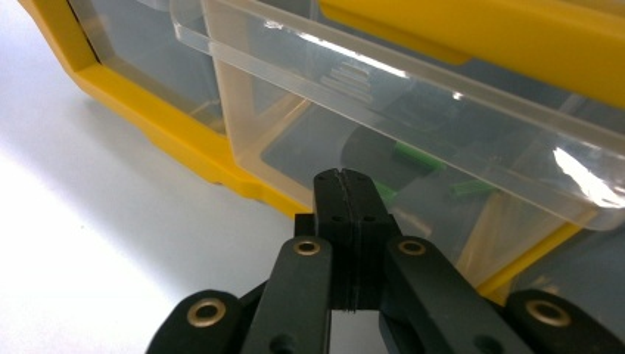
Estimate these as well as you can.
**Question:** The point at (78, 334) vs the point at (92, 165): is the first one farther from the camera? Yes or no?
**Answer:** No

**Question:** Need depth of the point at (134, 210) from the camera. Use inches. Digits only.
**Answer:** 6.3

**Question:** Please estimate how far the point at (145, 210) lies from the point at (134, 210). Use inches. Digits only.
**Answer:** 0.2

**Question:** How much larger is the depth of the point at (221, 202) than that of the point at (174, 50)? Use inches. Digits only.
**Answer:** 0.9

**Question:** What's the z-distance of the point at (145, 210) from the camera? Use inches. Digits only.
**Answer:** 6.4

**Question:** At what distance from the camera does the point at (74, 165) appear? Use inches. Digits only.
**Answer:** 6.9

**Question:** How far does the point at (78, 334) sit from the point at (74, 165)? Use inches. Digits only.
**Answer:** 3.7

